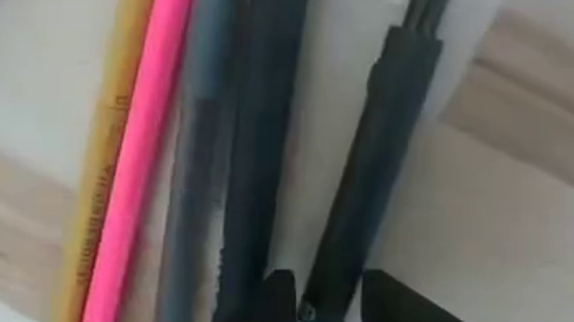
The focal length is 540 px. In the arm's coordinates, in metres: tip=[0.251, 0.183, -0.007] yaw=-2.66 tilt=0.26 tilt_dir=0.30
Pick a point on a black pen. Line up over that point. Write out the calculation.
Black pen: pixel (369, 212)
Where the gripper would land: (332, 286)
Gap right in the image: about 0.007 m
Gap up in the image: about 0.016 m
Image right, in the arm's axes = (cos(yaw), sin(yaw)) = (cos(-2.66), sin(-2.66)) = (-0.886, -0.463)
Image up, in the arm's axes = (-sin(yaw), cos(yaw)) = (0.463, -0.886)
Move = gap right * image right + gap up * image up = 0.007 * (-0.886, -0.463) + 0.016 * (0.463, -0.886) = (0.001, -0.017) m
Goal = tip + move = (0.251, 0.183) + (0.001, -0.017) = (0.252, 0.166) m
Distance to move = sqrt(0.001^2 + (-0.017)^2) = 0.017 m
Lined up before the move (within 0.02 m)? 0.017 < 0.02, so yes
